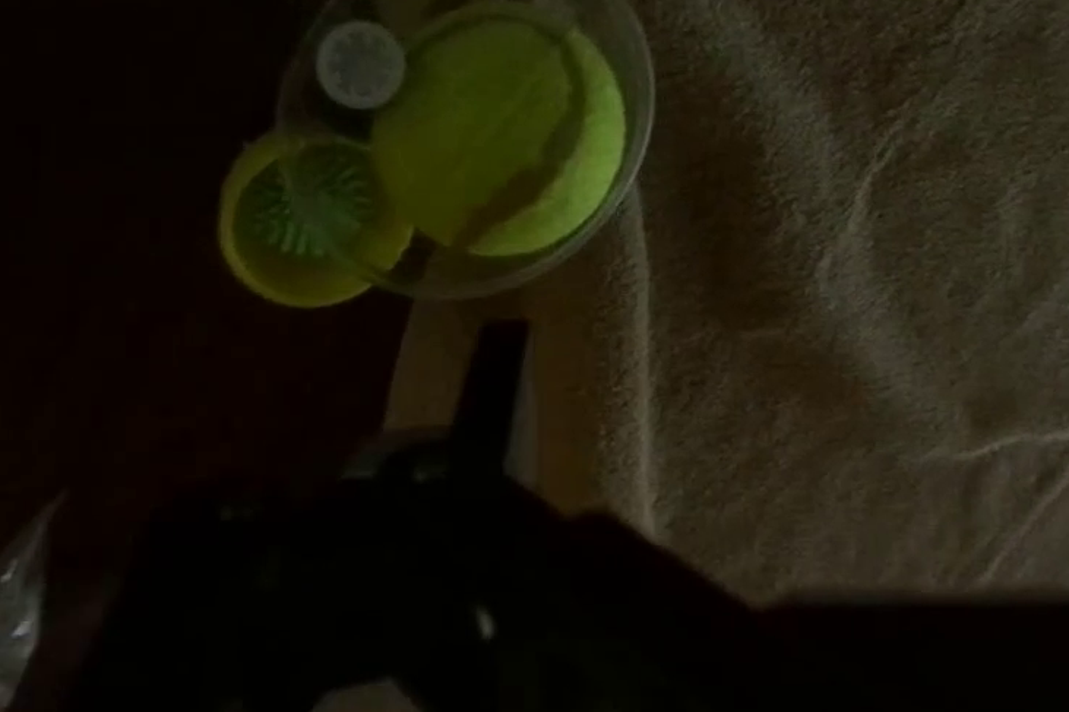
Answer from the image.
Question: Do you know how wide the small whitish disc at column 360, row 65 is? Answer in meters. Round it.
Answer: 0.02 m

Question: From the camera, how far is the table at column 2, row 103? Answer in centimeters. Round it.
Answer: 32 cm

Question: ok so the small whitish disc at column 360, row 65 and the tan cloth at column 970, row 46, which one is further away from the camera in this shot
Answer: the tan cloth

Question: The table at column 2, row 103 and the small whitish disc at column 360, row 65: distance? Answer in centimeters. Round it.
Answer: 15 cm

